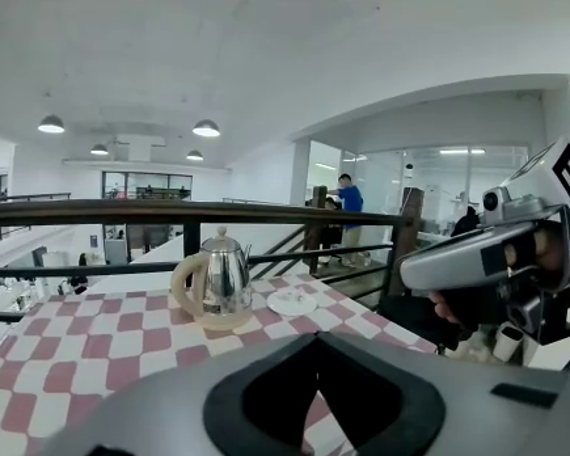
point (400,180) vs point (472,269) closest: point (472,269)
camera range to point (146,95) (cm): 354
point (400,180) ↔ point (184,122) distance (cm): 559
Distance (point (173,334), point (413,191)) (cm): 184
farther of point (127,266) and point (173,334): point (127,266)
closer to viewer point (184,122) vs point (413,191): point (413,191)
